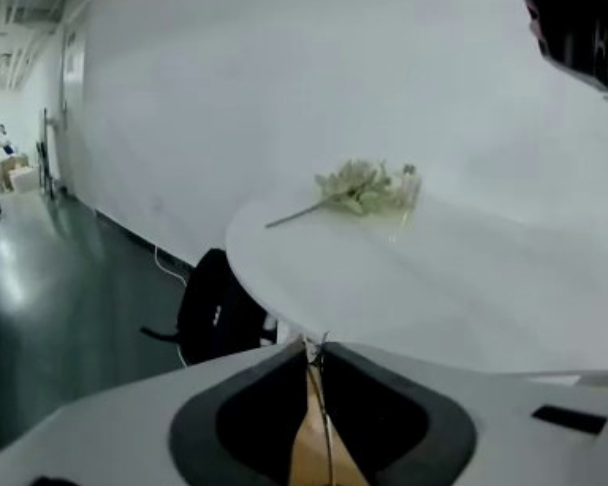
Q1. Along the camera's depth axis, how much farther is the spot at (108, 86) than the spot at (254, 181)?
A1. 291 mm

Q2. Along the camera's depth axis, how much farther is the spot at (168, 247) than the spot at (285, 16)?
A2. 825 mm

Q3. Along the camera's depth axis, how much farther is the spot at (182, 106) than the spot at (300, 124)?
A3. 210 mm

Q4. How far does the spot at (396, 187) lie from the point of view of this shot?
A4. 487 mm

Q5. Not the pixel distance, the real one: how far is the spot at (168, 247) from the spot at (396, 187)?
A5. 1439 mm

